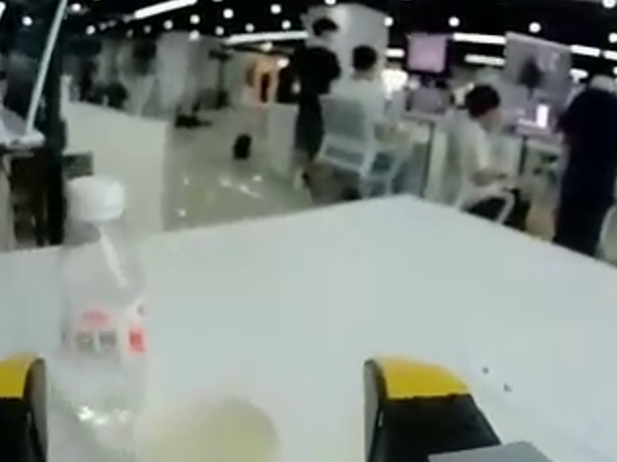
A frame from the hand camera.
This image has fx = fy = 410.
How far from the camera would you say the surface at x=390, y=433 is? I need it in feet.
0.3 feet.
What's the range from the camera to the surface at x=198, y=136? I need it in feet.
16.1 feet.
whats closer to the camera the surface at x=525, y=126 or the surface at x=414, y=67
The surface at x=525, y=126.
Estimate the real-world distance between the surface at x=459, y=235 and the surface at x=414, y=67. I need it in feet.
9.5 feet.
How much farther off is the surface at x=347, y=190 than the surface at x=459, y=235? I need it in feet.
7.4 feet.
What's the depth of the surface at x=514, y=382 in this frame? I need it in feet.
1.2 feet.
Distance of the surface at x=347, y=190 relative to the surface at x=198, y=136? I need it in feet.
8.6 feet.
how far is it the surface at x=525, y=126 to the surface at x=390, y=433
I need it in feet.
11.0 feet.
